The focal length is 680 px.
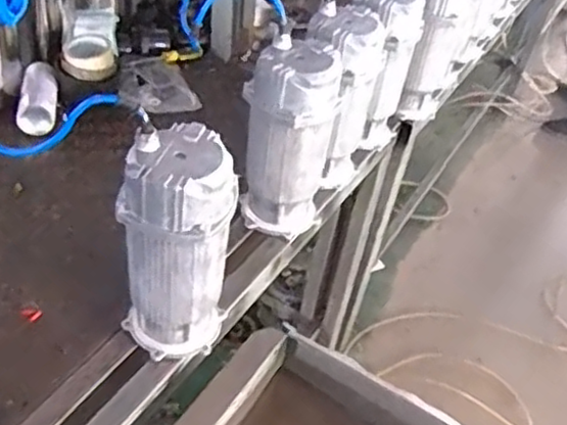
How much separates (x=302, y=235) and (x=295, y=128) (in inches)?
9.58

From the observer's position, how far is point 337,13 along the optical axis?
110.2 cm

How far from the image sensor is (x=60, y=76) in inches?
49.47

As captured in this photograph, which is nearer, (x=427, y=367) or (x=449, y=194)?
(x=427, y=367)

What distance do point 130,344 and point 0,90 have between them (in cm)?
66.1

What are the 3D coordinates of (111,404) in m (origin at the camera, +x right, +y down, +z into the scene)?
(-0.218, 0.243, 0.851)

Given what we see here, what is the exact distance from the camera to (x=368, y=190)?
155.2cm

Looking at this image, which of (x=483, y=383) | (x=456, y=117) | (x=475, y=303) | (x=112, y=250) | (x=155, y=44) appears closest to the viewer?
(x=112, y=250)

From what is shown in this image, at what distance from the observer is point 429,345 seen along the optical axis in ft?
6.910

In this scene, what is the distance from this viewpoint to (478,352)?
6.739 feet

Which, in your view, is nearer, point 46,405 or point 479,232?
point 46,405

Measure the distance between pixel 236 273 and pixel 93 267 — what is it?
9.50 inches

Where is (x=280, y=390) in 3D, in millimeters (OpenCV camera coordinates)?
(-5, 277, 1053)

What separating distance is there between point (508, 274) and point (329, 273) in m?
1.028

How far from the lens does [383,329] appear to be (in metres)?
2.127

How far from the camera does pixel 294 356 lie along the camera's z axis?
0.981 metres

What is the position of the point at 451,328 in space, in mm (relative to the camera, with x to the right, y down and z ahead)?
(513, 356, 2109)

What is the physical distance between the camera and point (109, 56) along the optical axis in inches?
51.36

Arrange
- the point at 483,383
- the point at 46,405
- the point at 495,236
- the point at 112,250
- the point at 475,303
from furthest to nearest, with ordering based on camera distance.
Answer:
the point at 495,236
the point at 475,303
the point at 483,383
the point at 112,250
the point at 46,405

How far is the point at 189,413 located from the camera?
0.860 meters

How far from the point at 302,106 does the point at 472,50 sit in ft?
2.994

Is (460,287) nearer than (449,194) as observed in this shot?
Yes

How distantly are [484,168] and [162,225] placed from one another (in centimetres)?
226.7
